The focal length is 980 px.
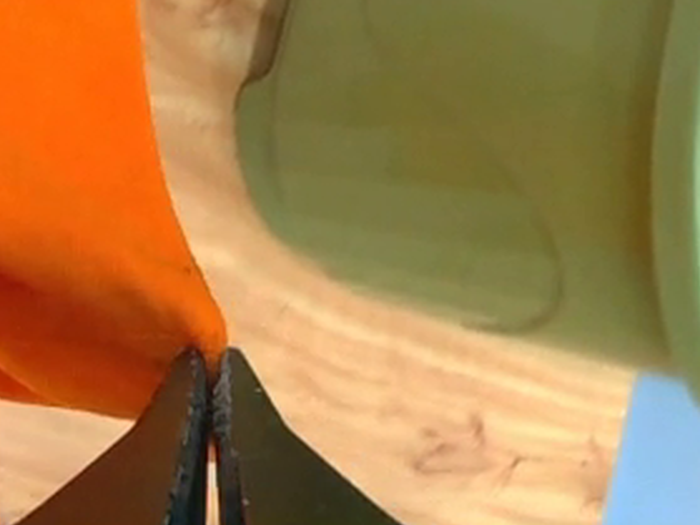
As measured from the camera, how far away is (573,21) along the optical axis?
0.229 metres

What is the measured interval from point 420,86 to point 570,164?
52 mm

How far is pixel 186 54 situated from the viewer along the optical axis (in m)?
0.310

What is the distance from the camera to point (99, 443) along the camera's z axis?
0.302 metres

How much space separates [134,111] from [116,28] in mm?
23

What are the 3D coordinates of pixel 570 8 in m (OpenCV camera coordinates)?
(0.050, -0.058, 0.230)

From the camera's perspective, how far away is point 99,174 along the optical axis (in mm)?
198

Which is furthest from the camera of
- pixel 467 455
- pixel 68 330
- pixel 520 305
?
pixel 467 455

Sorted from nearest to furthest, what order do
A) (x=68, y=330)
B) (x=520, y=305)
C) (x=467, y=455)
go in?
(x=68, y=330) < (x=520, y=305) < (x=467, y=455)

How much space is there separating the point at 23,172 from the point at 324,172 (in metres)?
0.116

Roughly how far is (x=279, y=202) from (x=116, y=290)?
0.152 metres

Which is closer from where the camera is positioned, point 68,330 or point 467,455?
point 68,330

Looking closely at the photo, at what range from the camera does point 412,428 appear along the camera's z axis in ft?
1.392

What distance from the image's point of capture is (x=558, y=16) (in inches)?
9.15

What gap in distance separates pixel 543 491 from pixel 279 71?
11.63 inches

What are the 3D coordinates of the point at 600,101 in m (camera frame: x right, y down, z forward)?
(0.054, -0.035, 0.221)

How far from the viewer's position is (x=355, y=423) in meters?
0.395

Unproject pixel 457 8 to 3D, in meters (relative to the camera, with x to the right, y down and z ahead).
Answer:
(0.027, -0.066, 0.256)

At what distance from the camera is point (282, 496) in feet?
0.288

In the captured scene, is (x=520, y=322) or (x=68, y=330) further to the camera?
(x=520, y=322)

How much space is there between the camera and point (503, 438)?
0.479 metres

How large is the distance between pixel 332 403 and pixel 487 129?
16.9cm

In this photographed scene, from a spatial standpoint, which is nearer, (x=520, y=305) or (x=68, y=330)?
(x=68, y=330)
